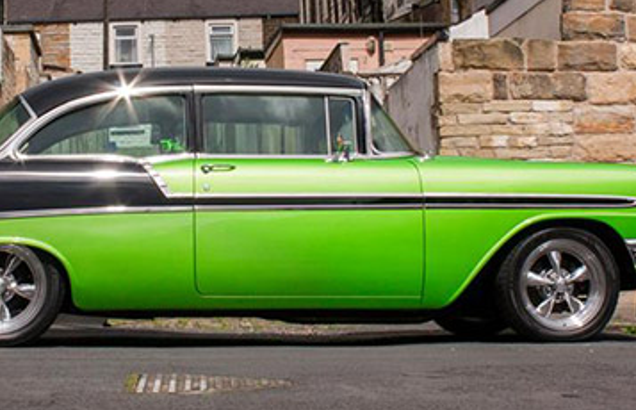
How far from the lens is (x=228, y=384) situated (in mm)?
6141

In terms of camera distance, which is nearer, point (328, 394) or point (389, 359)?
point (328, 394)

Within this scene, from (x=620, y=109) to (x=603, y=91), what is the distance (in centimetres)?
22

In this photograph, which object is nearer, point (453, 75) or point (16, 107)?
point (16, 107)

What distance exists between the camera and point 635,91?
12.4m

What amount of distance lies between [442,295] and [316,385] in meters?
2.09

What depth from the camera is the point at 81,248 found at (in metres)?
7.59

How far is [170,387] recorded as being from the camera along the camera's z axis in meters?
6.00

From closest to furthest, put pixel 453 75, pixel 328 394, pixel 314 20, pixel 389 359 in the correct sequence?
1. pixel 328 394
2. pixel 389 359
3. pixel 453 75
4. pixel 314 20

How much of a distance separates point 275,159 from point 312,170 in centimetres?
22

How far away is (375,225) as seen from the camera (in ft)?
26.0

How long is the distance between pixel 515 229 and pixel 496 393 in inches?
88.2

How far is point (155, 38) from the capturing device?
187 ft

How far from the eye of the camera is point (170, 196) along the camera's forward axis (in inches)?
304

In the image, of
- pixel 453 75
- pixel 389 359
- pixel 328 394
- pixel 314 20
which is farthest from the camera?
pixel 314 20

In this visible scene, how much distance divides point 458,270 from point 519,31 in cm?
628

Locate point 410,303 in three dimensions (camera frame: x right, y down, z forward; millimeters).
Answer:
(519, 556, 8014)

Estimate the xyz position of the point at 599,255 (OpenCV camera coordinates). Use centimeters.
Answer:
(161, 29, 824)

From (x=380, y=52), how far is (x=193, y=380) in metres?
22.0

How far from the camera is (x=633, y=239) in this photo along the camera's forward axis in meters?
8.31

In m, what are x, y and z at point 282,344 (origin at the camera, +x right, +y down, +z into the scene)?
(-0.21, 0.81, 8.17)

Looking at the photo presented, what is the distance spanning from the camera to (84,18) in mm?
57547

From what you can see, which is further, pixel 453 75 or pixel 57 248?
pixel 453 75
